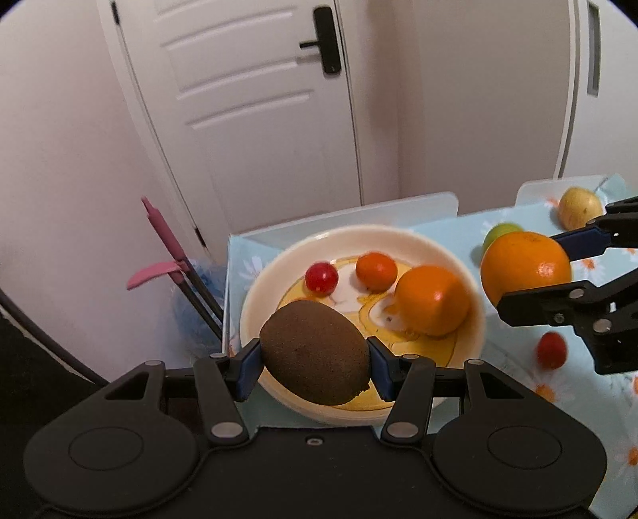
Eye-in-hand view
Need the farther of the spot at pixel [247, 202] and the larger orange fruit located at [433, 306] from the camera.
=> the spot at pixel [247, 202]
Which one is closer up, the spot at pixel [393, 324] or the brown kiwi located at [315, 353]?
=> the brown kiwi located at [315, 353]
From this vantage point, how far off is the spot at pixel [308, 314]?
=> approx. 5.4 inches
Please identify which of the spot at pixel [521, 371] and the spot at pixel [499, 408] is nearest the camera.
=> the spot at pixel [499, 408]
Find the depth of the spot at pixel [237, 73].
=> approx. 33.7 inches
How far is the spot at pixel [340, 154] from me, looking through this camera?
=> approx. 45.2 inches
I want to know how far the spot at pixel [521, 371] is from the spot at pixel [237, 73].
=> approx. 44.6 inches
